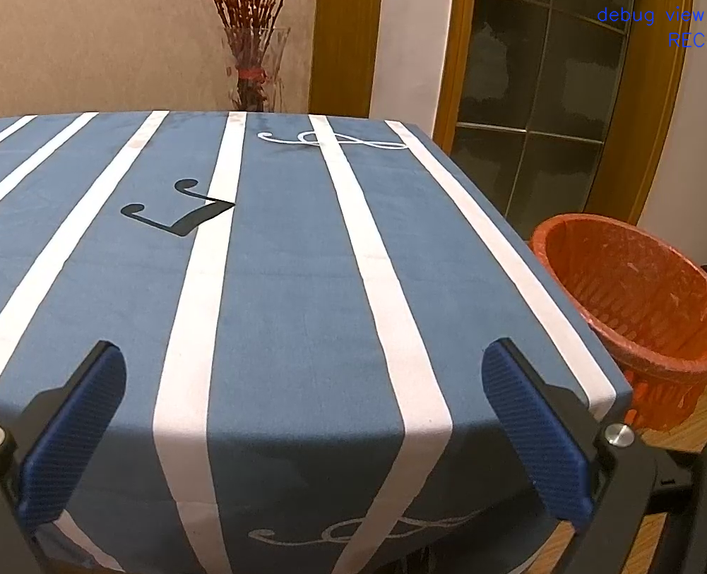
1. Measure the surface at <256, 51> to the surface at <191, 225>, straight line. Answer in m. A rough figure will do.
0.49 m
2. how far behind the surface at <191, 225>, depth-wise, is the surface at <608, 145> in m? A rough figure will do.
1.24 m
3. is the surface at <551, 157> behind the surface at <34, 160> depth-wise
Yes
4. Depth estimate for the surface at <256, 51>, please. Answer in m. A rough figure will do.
0.68 m
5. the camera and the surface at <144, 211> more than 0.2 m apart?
Yes
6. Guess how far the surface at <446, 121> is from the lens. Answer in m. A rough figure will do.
1.15 m
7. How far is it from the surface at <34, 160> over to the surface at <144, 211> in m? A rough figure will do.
0.24 m
